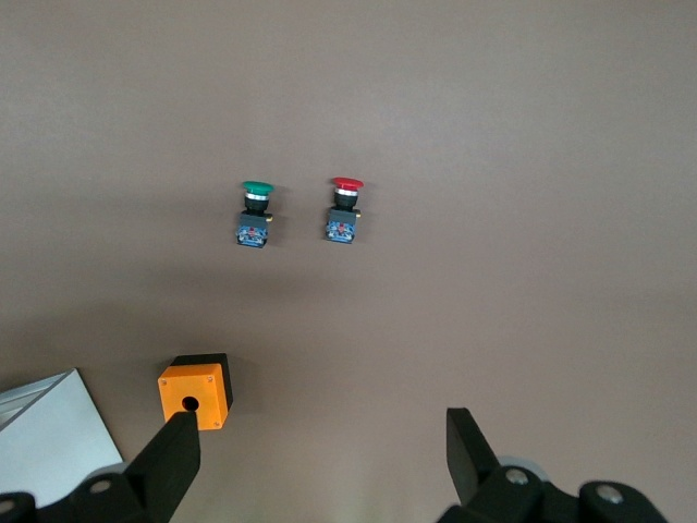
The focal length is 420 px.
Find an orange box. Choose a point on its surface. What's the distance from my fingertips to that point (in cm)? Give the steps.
Where the fingertips would meet: pixel (323, 416), depth: about 16.4 cm
Orange box: pixel (192, 386), depth: about 52.9 cm
Ahead = object depth - fingertip depth = 52.9 - 16.4 = 36.5 cm
Right of the fingertips: about -18.9 cm
Down from the fingertips: about 9.5 cm
Total distance = sqrt(ahead^2 + right^2 + down^2) = sqrt(36.5^2 + (-18.9)^2 + 9.5^2) = 42.2 cm
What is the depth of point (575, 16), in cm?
49.8
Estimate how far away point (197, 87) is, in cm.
50.6
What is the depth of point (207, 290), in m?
0.565
